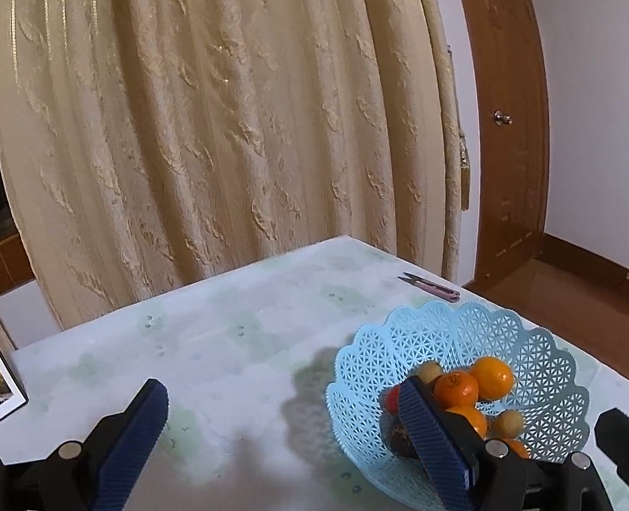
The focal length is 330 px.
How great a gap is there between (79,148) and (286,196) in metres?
0.505

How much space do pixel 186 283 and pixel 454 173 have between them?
83.2 cm

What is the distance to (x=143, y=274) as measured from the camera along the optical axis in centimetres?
58.5

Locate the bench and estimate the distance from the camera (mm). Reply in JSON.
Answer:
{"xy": [232, 346], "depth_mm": 369}

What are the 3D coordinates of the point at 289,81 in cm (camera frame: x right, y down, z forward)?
(-5.1, -43.0, 73.2)

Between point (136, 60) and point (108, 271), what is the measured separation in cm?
44.1

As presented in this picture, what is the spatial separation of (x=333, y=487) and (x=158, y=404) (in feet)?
0.571

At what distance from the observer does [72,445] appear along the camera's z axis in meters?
0.056

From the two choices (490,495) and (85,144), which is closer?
(490,495)

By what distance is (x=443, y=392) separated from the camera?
23.7 centimetres

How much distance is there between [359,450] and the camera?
197 mm

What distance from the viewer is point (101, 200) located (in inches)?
19.97

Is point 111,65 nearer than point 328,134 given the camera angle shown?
Yes

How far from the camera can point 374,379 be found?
0.893 ft

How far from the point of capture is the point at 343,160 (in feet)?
2.624

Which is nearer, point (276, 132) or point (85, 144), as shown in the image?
point (85, 144)

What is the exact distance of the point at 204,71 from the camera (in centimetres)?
60.1

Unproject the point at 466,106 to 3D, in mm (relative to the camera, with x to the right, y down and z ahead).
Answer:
(640, -630, 1177)
